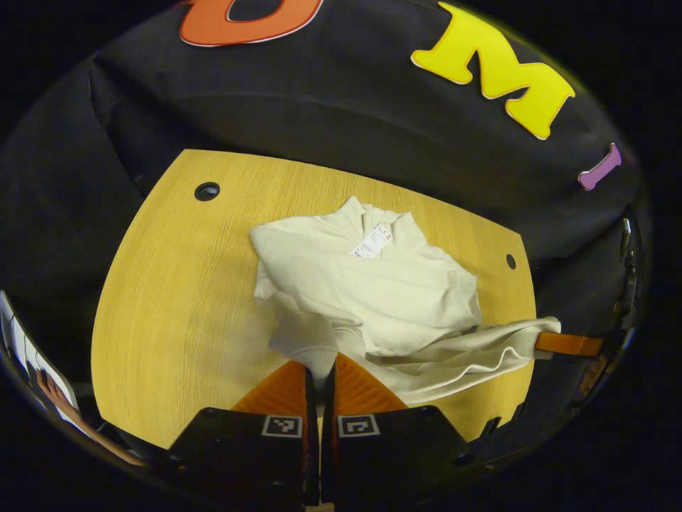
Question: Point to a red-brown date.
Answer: This image doesn't seem to have a red-brown date in it.

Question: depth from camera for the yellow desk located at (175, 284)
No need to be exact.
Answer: From where the picture was taken, the yellow desk located at (175, 284) is about 27 centimetres away.

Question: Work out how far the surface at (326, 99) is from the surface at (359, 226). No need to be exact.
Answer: The distance of the surface at (326, 99) from the surface at (359, 226) is about 26 centimetres.

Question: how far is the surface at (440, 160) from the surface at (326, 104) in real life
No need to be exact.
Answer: distance from the surface at (326, 104) to the surface at (440, 160) is roughly 26 centimetres

